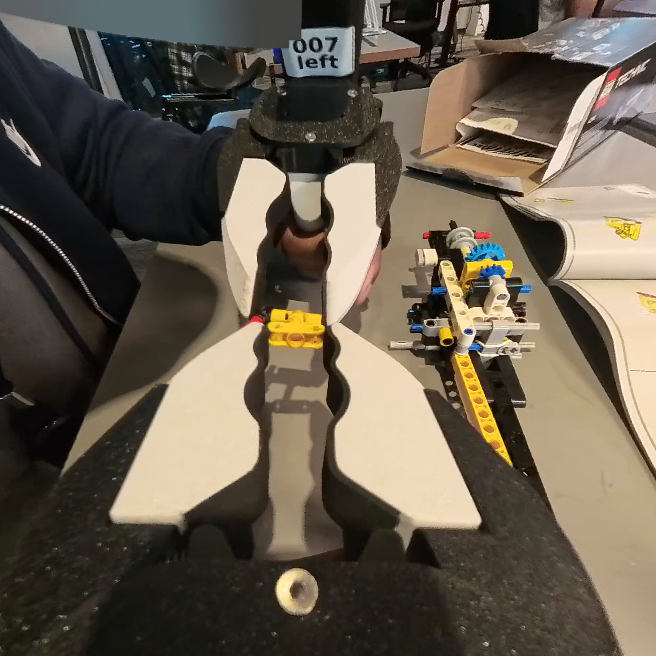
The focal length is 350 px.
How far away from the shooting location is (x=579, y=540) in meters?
0.156

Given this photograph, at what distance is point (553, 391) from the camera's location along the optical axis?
0.213 metres

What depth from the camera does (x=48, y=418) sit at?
18.7 centimetres

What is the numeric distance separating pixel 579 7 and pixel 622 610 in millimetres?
2347

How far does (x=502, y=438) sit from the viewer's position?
17.9 cm

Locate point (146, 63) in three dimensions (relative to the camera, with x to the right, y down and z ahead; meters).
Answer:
(-1.781, -2.524, 3.369)

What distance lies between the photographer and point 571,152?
1.314 feet

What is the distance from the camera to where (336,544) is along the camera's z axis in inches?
6.03

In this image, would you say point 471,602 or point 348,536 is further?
point 348,536

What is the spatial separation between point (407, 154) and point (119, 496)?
0.513m

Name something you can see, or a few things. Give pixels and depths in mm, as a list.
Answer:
- cardboard box [533, 102]: 458 mm
- connector [296, 339]: 142 mm

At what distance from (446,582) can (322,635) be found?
0.065 ft

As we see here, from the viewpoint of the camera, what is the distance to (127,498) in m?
0.060

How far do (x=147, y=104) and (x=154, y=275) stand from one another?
13.364 feet

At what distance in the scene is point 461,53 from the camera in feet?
14.654

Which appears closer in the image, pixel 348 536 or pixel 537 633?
pixel 537 633

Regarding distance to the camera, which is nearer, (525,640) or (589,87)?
(525,640)

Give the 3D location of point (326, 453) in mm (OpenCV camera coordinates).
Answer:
(-1, 28, 76)
